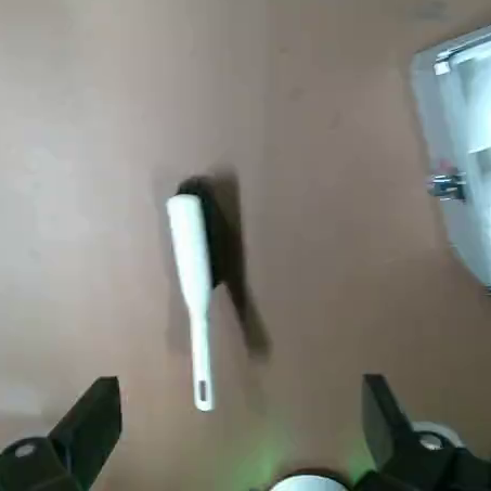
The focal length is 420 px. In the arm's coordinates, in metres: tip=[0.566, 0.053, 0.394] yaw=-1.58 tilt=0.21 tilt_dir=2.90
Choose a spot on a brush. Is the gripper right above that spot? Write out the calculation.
Brush: at (192, 285)
Spot straight below the gripper: (277, 178)
Offset right in the picture: about -0.104 m
Offset up in the picture: about -0.125 m
Picture right, in the arm's axes = (cos(yaw), sin(yaw)) = (cos(-1.58), sin(-1.58)) = (-0.009, -1.000)
Picture up, in the arm's axes = (-sin(yaw), cos(yaw)) = (1.000, -0.009)
Move = offset right * picture right + offset up * picture up = -0.104 * (-0.009, -1.000) + (-0.125) * (1.000, -0.009) = (-0.124, 0.105) m
New position = tip + move = (0.566, 0.053) + (-0.124, 0.105) = (0.442, 0.158) m
Distance to move = sqrt((-0.124)^2 + 0.105^2) = 0.162 m
Lined up (within 0.02 m)? 0.162 >= 0.02, so no
